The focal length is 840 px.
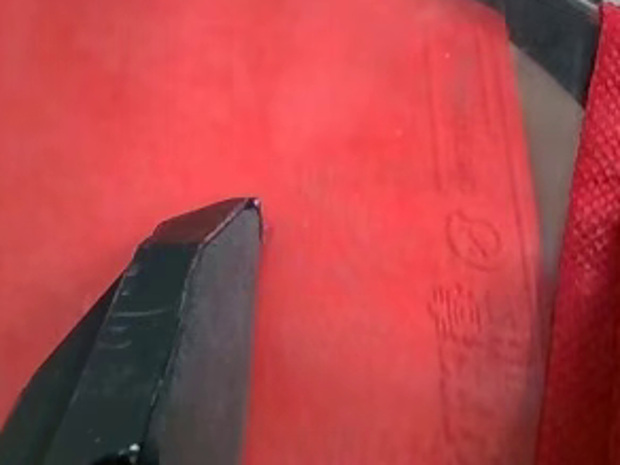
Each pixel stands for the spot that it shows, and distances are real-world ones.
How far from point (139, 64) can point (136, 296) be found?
53 mm

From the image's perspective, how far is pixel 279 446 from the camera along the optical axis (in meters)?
0.101

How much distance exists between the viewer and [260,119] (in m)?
0.118

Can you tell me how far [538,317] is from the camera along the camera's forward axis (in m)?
0.108

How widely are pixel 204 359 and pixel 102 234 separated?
0.038 meters

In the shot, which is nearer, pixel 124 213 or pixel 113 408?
pixel 113 408

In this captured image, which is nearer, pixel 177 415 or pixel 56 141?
pixel 177 415

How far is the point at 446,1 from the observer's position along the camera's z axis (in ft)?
0.408

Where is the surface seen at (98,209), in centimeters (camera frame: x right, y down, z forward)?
(-2.7, -0.3, 11.2)

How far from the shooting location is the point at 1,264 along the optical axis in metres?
0.108

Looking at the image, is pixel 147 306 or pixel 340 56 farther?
pixel 340 56

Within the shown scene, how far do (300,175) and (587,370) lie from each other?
0.147ft

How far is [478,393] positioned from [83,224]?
0.054 m

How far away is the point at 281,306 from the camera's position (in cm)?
10.8

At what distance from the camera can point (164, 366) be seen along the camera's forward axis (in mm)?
70

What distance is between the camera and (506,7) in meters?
0.124

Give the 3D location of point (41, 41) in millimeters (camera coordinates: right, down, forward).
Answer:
(-38, -28, 120)

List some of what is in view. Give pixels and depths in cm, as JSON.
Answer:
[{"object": "table tennis paddle", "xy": [96, 149], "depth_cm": 11.5}]
